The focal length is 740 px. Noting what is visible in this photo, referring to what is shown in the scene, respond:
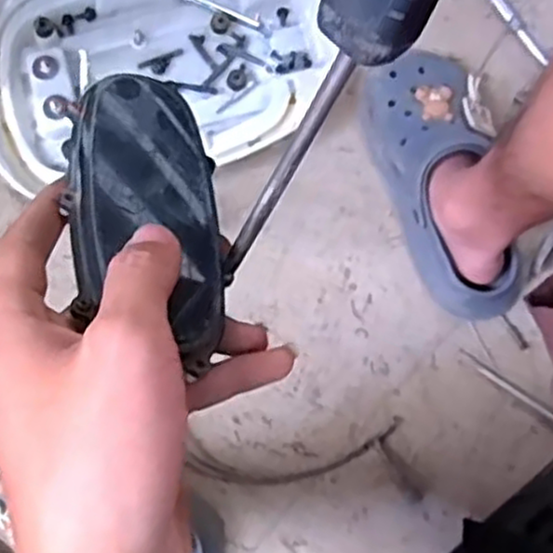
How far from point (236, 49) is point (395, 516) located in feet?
1.58

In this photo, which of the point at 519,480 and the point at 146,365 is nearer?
the point at 146,365

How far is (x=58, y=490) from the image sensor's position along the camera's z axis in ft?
0.61

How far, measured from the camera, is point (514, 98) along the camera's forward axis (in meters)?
0.78

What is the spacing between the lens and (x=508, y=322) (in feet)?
2.38

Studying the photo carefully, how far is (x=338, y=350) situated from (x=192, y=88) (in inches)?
11.92

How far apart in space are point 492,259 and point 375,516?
0.831 feet

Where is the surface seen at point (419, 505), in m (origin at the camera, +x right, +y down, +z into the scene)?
(0.129, 0.210, 0.682)

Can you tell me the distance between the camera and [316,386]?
0.70 meters

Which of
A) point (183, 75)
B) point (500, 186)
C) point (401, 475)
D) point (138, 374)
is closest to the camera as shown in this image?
point (138, 374)

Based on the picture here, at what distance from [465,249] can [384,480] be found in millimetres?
222

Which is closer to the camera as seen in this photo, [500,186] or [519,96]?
[500,186]

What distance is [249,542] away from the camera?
0.66 meters

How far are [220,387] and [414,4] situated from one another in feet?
0.45

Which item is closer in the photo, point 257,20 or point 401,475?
point 401,475

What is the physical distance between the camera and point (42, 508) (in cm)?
18.8

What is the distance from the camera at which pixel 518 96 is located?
78.1 cm

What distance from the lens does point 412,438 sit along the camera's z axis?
27.26 inches

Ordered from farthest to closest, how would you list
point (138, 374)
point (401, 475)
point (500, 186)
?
point (401, 475)
point (500, 186)
point (138, 374)

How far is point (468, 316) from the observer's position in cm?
72.0

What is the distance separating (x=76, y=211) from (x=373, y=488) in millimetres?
501

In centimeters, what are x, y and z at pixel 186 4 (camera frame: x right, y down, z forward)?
(-9.4, -28.2, 77.0)

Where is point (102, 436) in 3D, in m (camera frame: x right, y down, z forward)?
(-0.045, 0.042, 0.186)
